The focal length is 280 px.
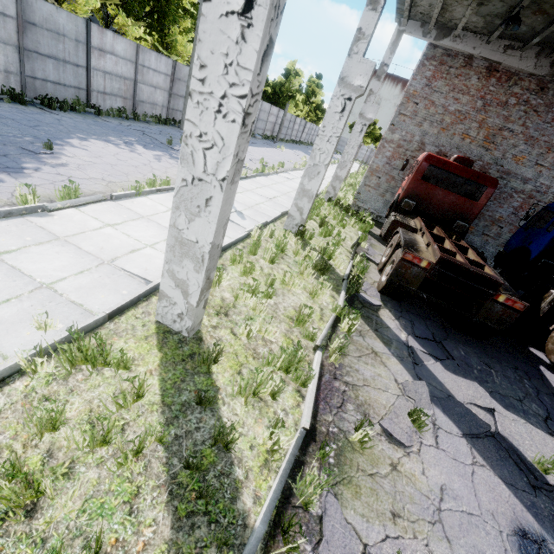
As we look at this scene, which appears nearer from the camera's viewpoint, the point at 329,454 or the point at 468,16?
the point at 329,454

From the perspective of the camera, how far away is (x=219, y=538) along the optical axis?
2256 mm

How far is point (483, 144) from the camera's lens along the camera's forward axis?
12.7 metres

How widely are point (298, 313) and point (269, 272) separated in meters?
1.65

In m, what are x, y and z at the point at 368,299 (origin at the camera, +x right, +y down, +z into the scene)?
(2.21, 0.55, 6.69)

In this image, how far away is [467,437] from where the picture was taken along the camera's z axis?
4172 mm

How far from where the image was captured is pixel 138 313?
160 inches

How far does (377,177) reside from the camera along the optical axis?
48.2 feet

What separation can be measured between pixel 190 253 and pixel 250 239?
4.29 m

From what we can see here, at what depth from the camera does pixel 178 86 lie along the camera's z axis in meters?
19.3

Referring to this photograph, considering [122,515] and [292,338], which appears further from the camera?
[292,338]

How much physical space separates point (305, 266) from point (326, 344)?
2.26 metres

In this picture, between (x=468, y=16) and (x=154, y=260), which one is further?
(x=468, y=16)

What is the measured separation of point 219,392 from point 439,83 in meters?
15.8

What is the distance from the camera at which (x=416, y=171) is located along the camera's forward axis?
10703mm

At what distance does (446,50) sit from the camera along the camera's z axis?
12.0 metres

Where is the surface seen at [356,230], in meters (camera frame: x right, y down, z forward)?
(3.46, -2.03, 12.12)

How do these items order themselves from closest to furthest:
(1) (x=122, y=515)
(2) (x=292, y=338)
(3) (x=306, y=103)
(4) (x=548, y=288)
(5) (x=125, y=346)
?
(1) (x=122, y=515) → (5) (x=125, y=346) → (2) (x=292, y=338) → (4) (x=548, y=288) → (3) (x=306, y=103)

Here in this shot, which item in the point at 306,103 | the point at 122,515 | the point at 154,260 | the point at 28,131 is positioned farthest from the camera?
the point at 306,103

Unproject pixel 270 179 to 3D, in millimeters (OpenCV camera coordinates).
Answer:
(-355, -5331, 15164)

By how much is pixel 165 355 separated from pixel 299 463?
207 cm

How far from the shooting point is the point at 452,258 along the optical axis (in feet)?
20.5

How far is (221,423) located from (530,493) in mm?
4241
